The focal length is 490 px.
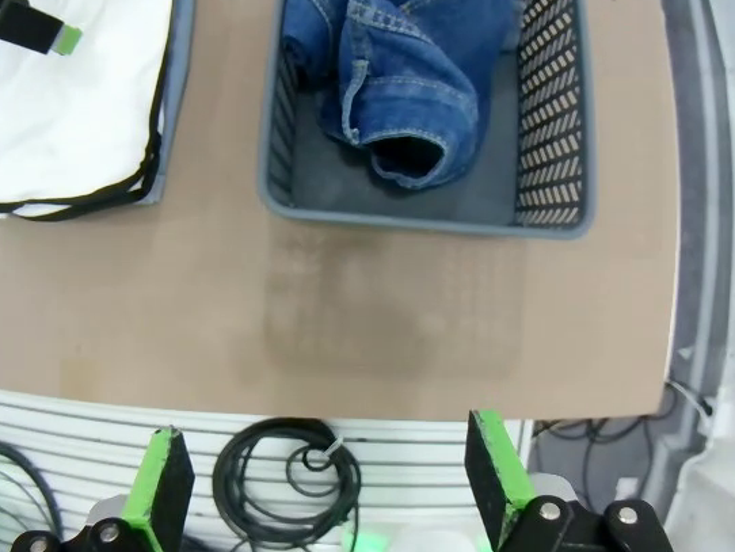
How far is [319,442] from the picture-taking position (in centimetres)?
55.6

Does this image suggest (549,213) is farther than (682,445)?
No

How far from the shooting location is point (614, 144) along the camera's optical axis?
1.457ft

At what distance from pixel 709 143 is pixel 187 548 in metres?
1.853

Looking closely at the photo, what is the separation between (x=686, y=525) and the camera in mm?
1259

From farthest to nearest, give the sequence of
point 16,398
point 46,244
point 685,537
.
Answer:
point 685,537, point 16,398, point 46,244

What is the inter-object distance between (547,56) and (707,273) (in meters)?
1.446

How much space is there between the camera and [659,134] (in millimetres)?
448

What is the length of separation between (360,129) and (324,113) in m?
0.112

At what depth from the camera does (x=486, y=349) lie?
1.442ft

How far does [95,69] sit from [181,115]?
0.091 meters

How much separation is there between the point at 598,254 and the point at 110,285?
460mm

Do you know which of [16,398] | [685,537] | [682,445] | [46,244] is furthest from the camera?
[682,445]

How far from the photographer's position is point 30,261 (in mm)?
399

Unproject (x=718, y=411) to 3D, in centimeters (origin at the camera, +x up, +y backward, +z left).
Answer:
(-43.3, -132.4, -118.7)

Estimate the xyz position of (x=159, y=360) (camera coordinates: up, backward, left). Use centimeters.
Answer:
(-7.4, -41.5, 18.7)

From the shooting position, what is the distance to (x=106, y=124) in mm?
357

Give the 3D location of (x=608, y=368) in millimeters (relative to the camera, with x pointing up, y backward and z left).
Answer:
(-89, -452, -243)

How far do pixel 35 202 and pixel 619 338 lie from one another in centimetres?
54.9

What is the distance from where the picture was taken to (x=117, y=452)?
55.1cm

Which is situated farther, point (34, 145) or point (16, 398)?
point (16, 398)

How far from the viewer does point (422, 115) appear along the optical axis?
27.8cm

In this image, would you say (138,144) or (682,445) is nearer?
(138,144)
